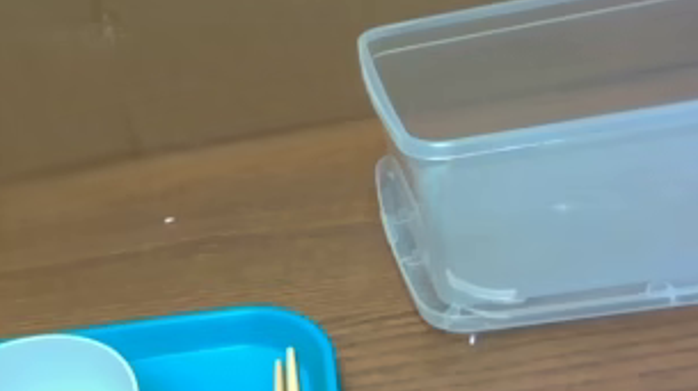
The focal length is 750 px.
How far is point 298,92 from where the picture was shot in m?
0.621

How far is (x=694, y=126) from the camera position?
13.29 inches

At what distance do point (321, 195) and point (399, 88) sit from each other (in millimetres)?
97

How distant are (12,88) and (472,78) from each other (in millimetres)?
374

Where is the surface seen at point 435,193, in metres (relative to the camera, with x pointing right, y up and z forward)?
(0.037, 0.001, 0.351)

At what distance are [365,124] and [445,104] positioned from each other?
0.140 meters

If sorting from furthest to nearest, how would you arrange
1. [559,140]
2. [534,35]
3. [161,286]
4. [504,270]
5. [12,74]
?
1. [12,74]
2. [534,35]
3. [161,286]
4. [504,270]
5. [559,140]

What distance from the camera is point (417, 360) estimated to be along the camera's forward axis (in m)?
0.380

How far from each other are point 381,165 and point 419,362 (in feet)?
0.659

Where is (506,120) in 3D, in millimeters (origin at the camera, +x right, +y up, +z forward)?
(101, 50, 520)

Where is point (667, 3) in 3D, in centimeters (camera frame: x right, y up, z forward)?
(18.9, 11.8, 49.6)

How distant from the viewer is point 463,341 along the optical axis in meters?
0.388

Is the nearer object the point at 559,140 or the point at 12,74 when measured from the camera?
the point at 559,140

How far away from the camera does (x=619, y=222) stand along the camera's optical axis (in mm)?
372

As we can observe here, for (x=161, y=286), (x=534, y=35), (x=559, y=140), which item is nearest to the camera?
(x=559, y=140)

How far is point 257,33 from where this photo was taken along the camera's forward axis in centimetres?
59.2

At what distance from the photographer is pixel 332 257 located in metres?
0.467

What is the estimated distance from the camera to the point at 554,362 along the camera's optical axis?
370 millimetres

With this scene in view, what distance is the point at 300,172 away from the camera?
0.573m

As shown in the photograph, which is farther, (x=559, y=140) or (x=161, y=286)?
(x=161, y=286)

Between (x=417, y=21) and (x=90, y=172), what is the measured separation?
0.320 meters

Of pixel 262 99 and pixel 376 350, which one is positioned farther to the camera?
pixel 262 99

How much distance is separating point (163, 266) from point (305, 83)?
215 millimetres
